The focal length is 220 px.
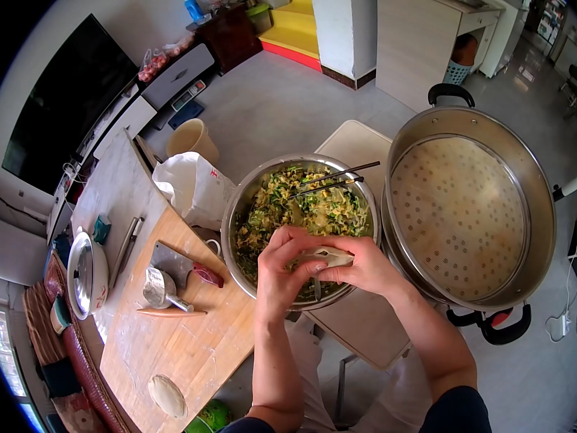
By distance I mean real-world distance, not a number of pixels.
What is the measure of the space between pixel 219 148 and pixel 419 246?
4.018 feet

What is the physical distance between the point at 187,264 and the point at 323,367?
0.758 metres

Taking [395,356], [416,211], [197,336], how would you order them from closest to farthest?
[416,211]
[395,356]
[197,336]

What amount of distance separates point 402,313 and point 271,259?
0.209 meters

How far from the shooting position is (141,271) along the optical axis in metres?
0.610

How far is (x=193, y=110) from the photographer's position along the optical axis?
144.4 centimetres

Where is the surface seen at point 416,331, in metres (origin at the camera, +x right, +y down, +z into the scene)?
(0.188, 0.173, 0.260)

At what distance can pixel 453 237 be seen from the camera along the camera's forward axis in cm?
30.0

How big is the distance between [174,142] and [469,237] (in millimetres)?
1390

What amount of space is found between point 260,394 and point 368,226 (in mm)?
391

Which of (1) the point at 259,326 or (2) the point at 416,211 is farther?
(2) the point at 416,211

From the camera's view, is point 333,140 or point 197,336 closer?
point 197,336

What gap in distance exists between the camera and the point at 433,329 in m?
0.239

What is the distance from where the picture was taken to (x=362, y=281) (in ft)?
0.944

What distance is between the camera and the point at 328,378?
0.784 meters

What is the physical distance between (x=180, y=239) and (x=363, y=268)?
1.740 ft

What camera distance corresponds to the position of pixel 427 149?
354 millimetres

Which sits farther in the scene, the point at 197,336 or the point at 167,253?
the point at 167,253

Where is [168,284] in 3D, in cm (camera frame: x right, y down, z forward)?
(-32.4, 17.3, 50.8)

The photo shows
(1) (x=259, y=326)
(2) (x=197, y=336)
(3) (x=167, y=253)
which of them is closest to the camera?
(1) (x=259, y=326)

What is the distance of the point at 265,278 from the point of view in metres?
0.287

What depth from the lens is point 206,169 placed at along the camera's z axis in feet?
2.295

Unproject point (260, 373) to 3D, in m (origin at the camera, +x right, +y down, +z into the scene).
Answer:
(-0.052, 0.254, 0.295)
